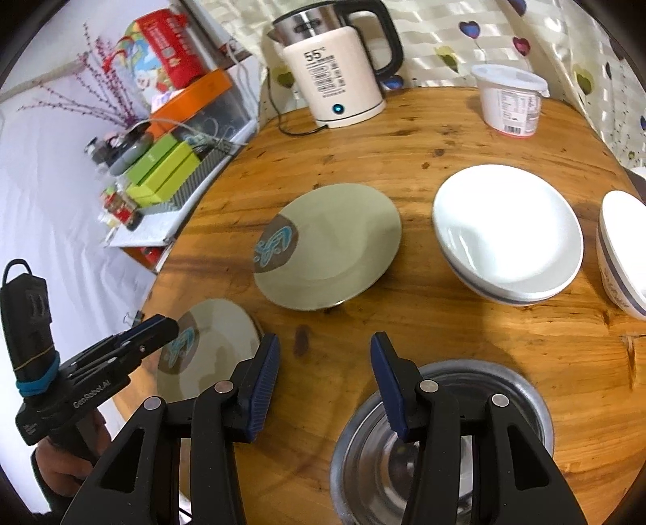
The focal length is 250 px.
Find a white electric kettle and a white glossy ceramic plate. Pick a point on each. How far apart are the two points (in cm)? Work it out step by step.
White electric kettle: pixel (344, 93), depth ≈ 33.1 cm
White glossy ceramic plate: pixel (333, 241), depth ≈ 23.8 cm
Offset in the image plane ≈ 26.8 cm
Depth offset = 33.1 − 23.8 = 9.3 cm
Total distance = √(offset in the image plane² + depth offset²) = √(26.8² + 9.3²) = 28.4 cm
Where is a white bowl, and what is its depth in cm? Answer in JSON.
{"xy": [510, 236], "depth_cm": 14.8}
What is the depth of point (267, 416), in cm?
17.9
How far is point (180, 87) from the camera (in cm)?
43.8
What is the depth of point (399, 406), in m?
0.069
